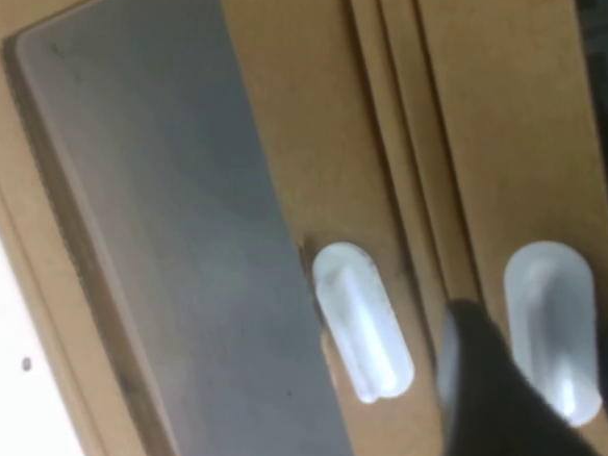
Behind pixel 499,428, at a greater camera distance, sits the boxes at 549,326, by four centimetres.
The image puts pixel 603,436 at a depth of eleven centimetres.
The boxes at 549,326 and pixel 603,436 sit about two centimetres from each other.
Seen from the camera, pixel 524,82 lies at a depth of eleven centimetres.
For pixel 369,389 versus pixel 524,136, closer to the camera is pixel 524,136.
From the viewpoint of this photo, pixel 529,76 is eleven centimetres away.
From where the picture was taken, pixel 326,161 is about thirteen centimetres away.
